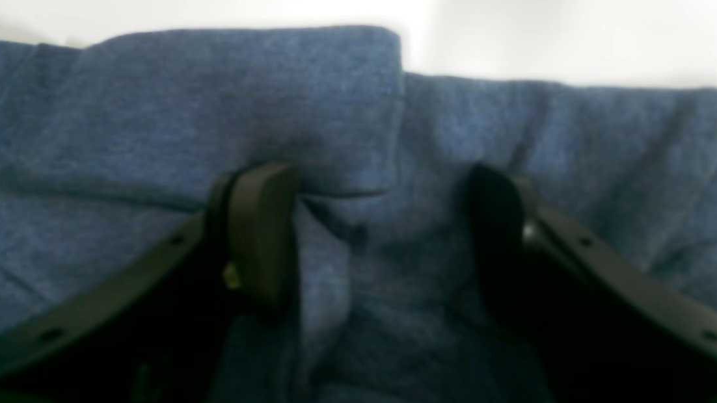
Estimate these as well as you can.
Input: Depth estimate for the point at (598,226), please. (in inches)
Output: 3.8
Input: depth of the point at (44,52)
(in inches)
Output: 5.2
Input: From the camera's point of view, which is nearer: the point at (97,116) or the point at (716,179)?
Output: point at (716,179)
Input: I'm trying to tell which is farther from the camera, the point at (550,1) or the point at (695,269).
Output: point at (550,1)
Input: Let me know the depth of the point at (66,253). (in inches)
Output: 4.7
